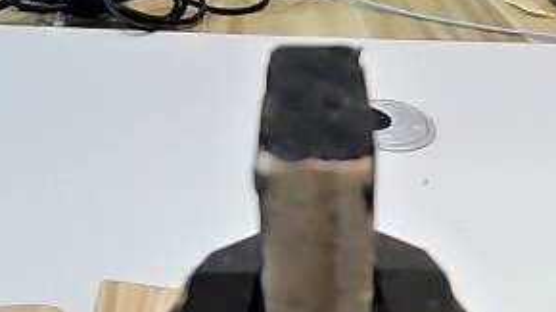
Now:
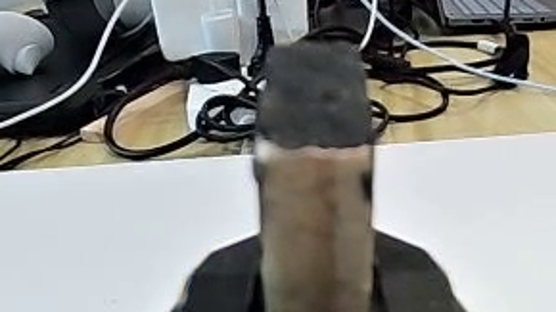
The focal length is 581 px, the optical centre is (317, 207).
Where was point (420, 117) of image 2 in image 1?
[238, 12]
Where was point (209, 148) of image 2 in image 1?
[24, 17]
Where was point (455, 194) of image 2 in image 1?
[235, 81]
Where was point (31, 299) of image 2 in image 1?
out of view
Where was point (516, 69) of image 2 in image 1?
out of view
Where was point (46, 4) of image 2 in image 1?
out of view
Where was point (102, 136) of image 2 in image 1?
out of view
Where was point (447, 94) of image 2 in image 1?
out of view
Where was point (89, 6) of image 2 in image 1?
out of view
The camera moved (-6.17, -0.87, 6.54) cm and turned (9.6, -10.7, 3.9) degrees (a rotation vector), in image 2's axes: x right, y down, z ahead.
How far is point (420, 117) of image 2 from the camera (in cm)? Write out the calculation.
Same point in image 1: (238, 12)
Lens distortion: small
With the camera's turn undone = (238, 12) rotated by (-9.6, 10.7, -3.9) degrees = (339, 119)
Parallax in x = 339 - 420 = -81 px
Pixels from centre = 339 - 317 = 22 px
Depth = (focal length * move right - pixels from centre * move ahead) / parallax = (581 * (-6.17) - 22 * 6.54) / (-81) = (-3584.77 - 143.88) / (-81) = -3728.65 / (-81) = 46.0 cm
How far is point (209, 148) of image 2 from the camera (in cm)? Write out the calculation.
Same point in image 1: (24, 17)
Lens distortion: small
With the camera's turn undone = (24, 17) rotated by (-9.6, 10.7, -3.9) degrees = (150, 144)
Parallax in x = 150 - 209 = -59 px
Pixels from centre = 150 - 317 = -167 px
Depth = (focal length * move right - pixels from centre * move ahead) / parallax = (581 * (-6.17) - (-167) * 6.54) / (-59) = (-3584.77 - (-1092.18)) / (-59) = -2492.59 / (-59) = 42.2 cm
